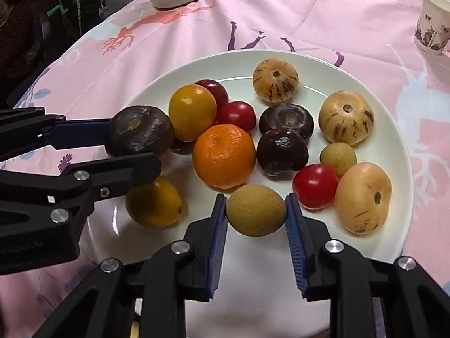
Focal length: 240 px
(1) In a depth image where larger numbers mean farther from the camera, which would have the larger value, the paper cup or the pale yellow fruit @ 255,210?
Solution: the paper cup
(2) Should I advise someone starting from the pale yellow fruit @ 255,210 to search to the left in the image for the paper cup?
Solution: no
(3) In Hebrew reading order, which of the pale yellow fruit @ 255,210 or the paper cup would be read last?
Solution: the pale yellow fruit
